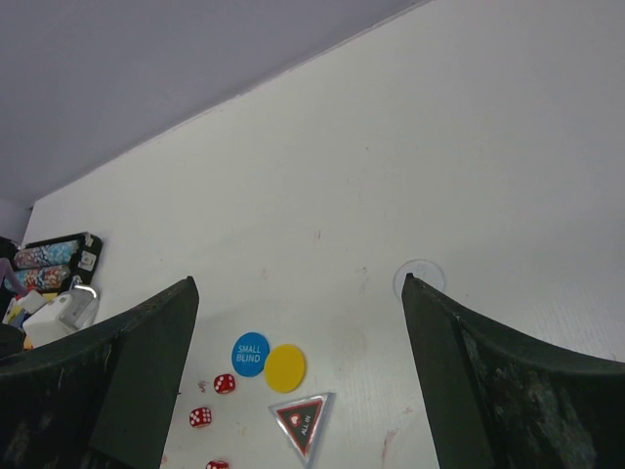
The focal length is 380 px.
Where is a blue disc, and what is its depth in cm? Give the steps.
Pixel: (250, 351)
Edge pixels: (242, 374), (256, 334)
Size in pixels = √((256 − 242)² + (374 − 334)²) = 42 px
Actual size ≈ 4.7 cm
Depth = focal length × actual size ÷ size in pixels = 380 × 4.7 ÷ 42 = 42.5 cm
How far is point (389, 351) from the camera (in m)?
0.371
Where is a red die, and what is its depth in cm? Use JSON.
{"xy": [225, 385], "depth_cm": 43.4}
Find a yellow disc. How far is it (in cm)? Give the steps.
Pixel: (285, 365)
Edge pixels: (284, 345), (284, 393)
Size in pixels = 393 − 345 = 48 px
Actual size ≈ 4.9 cm
Depth = focal length × actual size ÷ size in pixels = 380 × 4.9 ÷ 48 = 38.8 cm
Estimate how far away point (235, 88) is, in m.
0.673
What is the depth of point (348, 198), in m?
0.470
